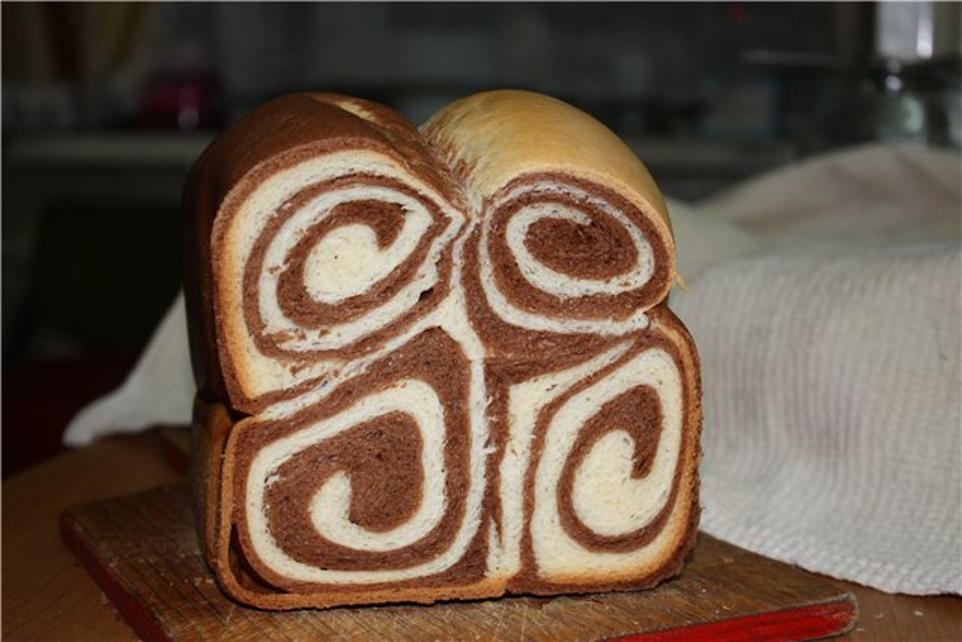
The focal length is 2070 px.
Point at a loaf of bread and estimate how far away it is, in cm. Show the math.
Location: (433, 358)
Endpoints: (226, 133), (654, 584)
Apparent size = √((654 - 226)² + (584 - 133)²) = 622 px
Physical size ≈ 17.1 cm
Distance from the camera = focal length × physical size / apparent size = 2070 × 17.1 / 622 = 56.9 cm
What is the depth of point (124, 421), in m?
0.784
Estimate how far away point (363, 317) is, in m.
0.561
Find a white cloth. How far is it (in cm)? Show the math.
Location: (792, 369)
Endpoints: (71, 429), (961, 357)
Apparent size = √((961 - 71)² + (429 - 357)²) = 893 px
Physical size ≈ 29.6 cm
Distance from the camera = focal length × physical size / apparent size = 2070 × 29.6 / 893 = 68.6 cm
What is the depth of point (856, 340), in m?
0.674
